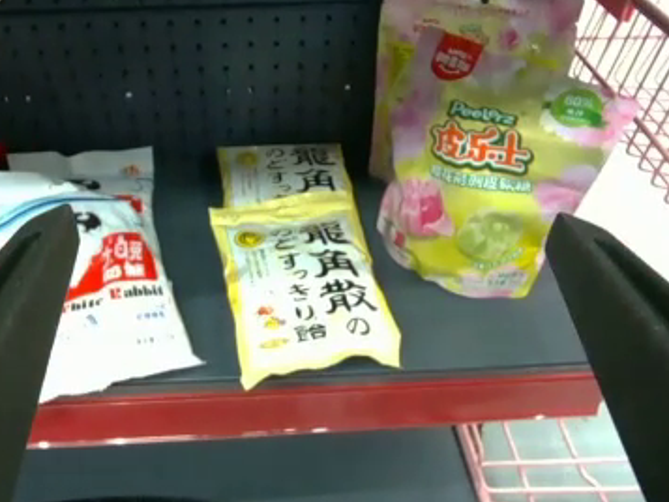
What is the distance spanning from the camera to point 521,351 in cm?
49.3

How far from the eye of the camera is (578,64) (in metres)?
0.57

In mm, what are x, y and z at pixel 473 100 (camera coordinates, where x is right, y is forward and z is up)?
(99, 466, 110)

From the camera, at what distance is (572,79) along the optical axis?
17.81 inches

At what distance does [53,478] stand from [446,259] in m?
0.54

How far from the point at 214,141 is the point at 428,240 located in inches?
9.40

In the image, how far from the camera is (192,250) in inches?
20.63

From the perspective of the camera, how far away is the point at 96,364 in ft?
1.34

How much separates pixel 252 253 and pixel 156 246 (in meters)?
0.08

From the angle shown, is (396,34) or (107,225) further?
(396,34)

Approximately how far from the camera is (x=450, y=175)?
479 mm

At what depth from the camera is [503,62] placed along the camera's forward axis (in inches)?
18.40

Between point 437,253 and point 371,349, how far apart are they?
4.19 inches

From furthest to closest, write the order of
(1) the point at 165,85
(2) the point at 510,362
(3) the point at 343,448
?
(3) the point at 343,448 → (1) the point at 165,85 → (2) the point at 510,362

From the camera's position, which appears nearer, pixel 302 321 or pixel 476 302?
pixel 302 321

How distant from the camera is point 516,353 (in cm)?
49.1

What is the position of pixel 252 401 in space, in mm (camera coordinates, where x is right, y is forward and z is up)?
(-59, 435, -107)

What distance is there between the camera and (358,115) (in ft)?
2.02

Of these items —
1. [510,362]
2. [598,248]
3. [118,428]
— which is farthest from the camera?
[510,362]

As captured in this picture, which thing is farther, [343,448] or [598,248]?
[343,448]

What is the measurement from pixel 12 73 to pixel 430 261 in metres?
0.40

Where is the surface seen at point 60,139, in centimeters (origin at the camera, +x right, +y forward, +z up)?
(-26.6, 57.9, 10.8)

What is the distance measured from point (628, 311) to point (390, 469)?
70.4cm
